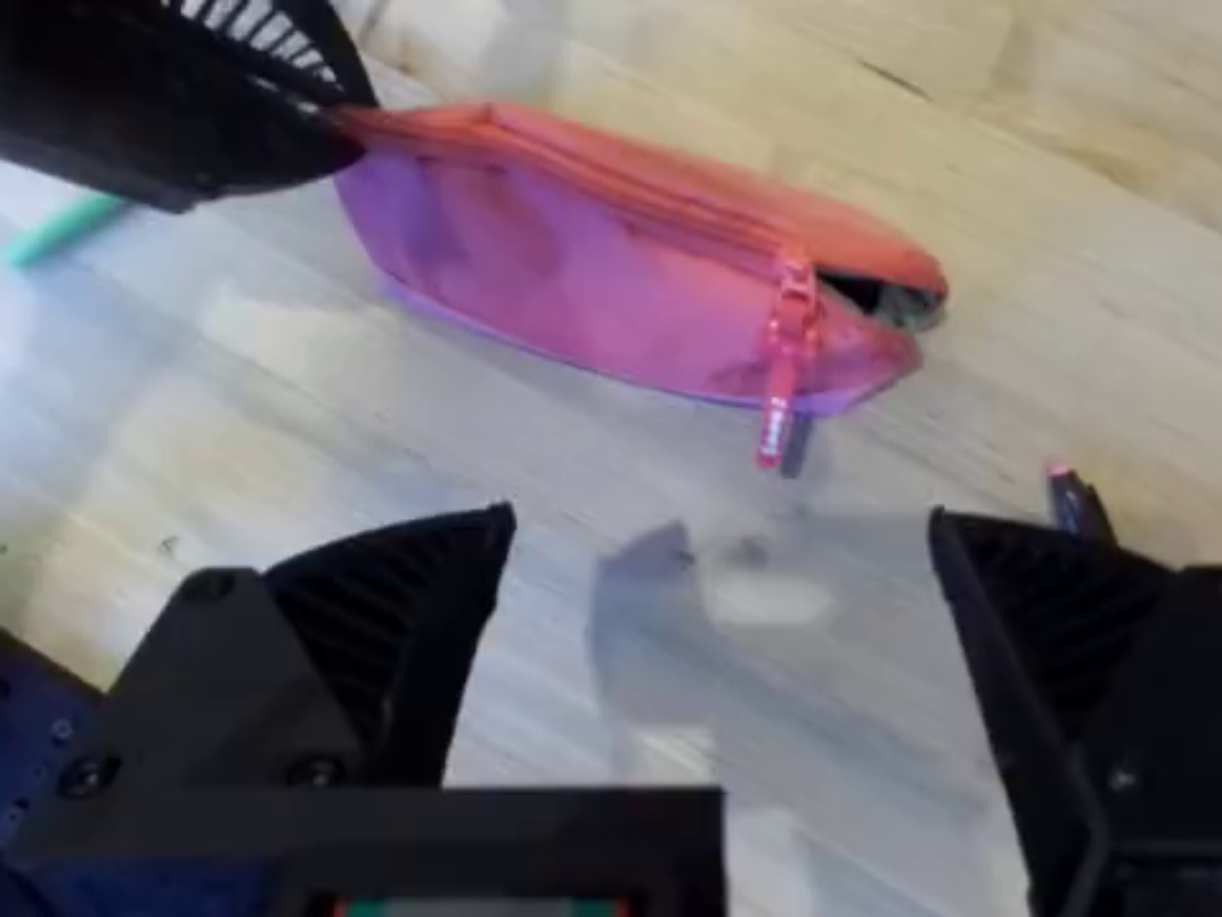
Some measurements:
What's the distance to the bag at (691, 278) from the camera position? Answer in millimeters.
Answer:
Roughly 307 mm from the viewpoint.
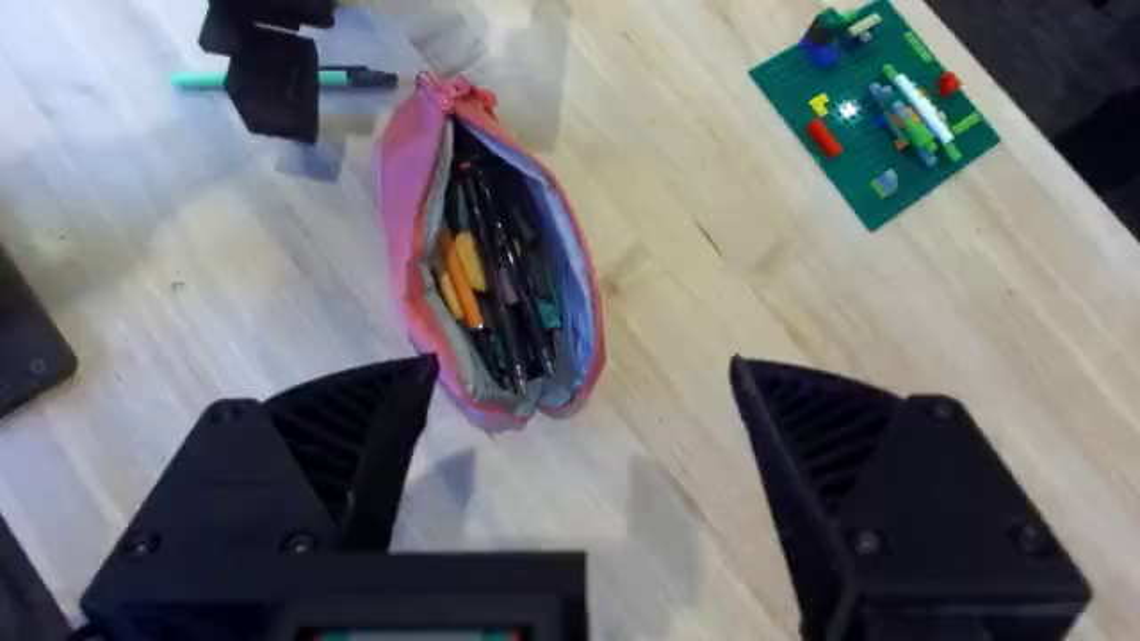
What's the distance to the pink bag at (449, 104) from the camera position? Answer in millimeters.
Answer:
Roughly 360 mm from the viewpoint.
